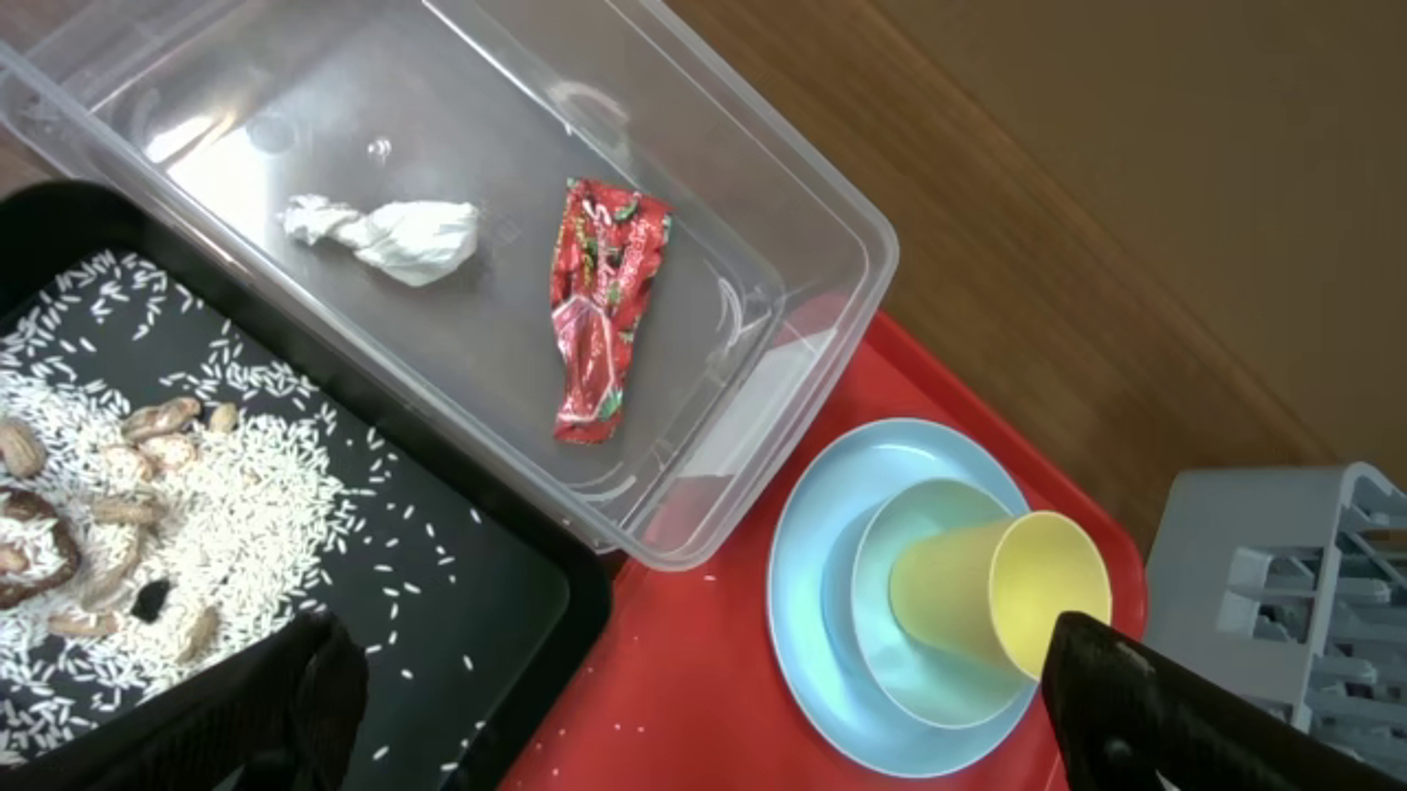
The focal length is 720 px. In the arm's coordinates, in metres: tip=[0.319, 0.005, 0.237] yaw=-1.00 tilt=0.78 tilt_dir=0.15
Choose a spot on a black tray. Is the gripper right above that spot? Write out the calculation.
Black tray: at (519, 614)
Where the gripper would land: (494, 594)
Gap right in the picture ≈ 0.012 m
Gap up in the picture ≈ -0.009 m
Picture right, in the arm's axes = (cos(yaw), sin(yaw)) = (cos(-1.00), sin(-1.00)) = (0.540, -0.841)
Picture up, in the arm's axes = (-sin(yaw), cos(yaw)) = (0.841, 0.540)
Move = gap right × picture right + gap up × picture up = 0.012 × (0.540, -0.841) + (-0.009) × (0.841, 0.540) = (-0.001, -0.015) m
Goal = tip + move = (0.319, 0.005) + (-0.001, -0.015) = (0.318, -0.010) m
Distance to move = √((-0.001)² + (-0.015)²) = 0.015 m
Lined up (within 0.02 m)? 0.015 < 0.02, so yes
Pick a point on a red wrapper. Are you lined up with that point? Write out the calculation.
Red wrapper: at (612, 234)
Where the gripper would land: (494, 594)
Gap right in the picture ≈ 0.043 m
Gap up in the picture ≈ 0.176 m
Picture right, in the arm's axes = (cos(yaw), sin(yaw)) = (cos(-1.00), sin(-1.00)) = (0.540, -0.841)
Picture up, in the arm's axes = (-sin(yaw), cos(yaw)) = (0.841, 0.540)
Move = gap right × picture right + gap up × picture up = 0.043 × (0.540, -0.841) + 0.176 × (0.841, 0.540) = (0.171, 0.059) m
Goal = tip + move = (0.319, 0.005) + (0.171, 0.059) = (0.490, 0.064) m
Distance to move = √(0.171² + 0.059²) = 0.181 m
Lined up (within 0.02 m)? 0.181 ≥ 0.02, so no
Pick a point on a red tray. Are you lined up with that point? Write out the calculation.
Red tray: at (676, 717)
Where the gripper would land: (494, 594)
Gap right in the picture ≈ 0.088 m
Gap up in the picture ≈ -0.056 m
Picture right, in the arm's axes = (cos(yaw), sin(yaw)) = (cos(-1.00), sin(-1.00)) = (0.540, -0.841)
Picture up, in the arm's axes = (-sin(yaw), cos(yaw)) = (0.841, 0.540)
Move = gap right × picture right + gap up × picture up = 0.088 × (0.540, -0.841) + (-0.056) × (0.841, 0.540) = (0.000, -0.104) m
Goal = tip + move = (0.319, 0.005) + (0.000, -0.104) = (0.319, -0.099) m
Distance to move = √(0.000² + (-0.104)²) = 0.104 m
Lined up (within 0.02 m)? 0.104 ≥ 0.02, so no
